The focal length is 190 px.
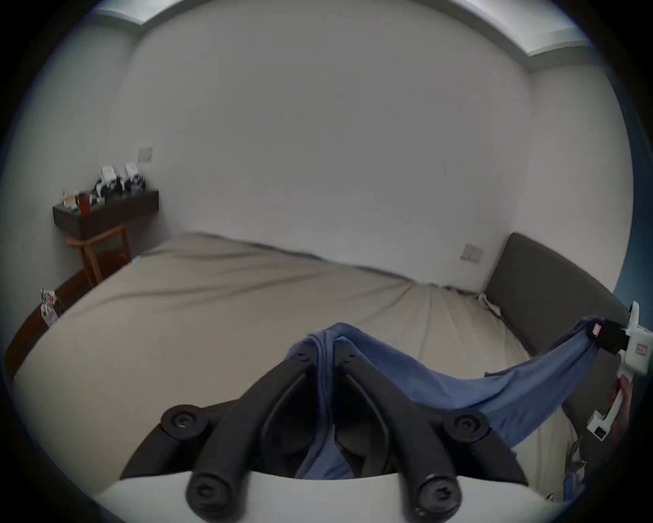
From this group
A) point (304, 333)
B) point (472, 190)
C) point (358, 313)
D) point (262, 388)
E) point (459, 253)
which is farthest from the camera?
point (459, 253)

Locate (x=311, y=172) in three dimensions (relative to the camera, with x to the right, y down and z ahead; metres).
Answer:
(-0.070, -0.418, 0.834)

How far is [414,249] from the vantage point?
0.968 metres

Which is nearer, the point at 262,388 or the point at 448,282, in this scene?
the point at 262,388

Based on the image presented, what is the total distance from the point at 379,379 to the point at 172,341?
21.09 inches

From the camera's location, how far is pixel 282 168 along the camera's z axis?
32.66 inches

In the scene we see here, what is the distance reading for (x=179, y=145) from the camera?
0.757 m

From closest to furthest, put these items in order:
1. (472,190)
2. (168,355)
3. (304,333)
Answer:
(168,355) < (304,333) < (472,190)

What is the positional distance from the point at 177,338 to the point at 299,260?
65.4 cm

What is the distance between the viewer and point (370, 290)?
32.79 inches

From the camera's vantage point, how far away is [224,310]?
1.731 feet

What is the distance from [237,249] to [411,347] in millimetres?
868

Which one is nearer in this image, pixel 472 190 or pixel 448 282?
pixel 472 190

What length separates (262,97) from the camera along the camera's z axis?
2.217ft

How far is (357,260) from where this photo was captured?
3.314ft

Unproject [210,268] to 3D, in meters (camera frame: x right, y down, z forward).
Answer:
(-0.472, 0.026, 0.697)

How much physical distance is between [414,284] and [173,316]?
1090 millimetres

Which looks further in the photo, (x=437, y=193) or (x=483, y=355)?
(x=437, y=193)

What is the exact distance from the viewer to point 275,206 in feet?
2.985

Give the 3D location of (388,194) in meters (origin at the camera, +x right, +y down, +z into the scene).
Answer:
(0.297, -0.322, 0.859)

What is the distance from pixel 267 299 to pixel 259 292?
4.6 cm

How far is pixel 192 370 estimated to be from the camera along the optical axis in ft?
1.068

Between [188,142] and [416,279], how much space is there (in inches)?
60.07
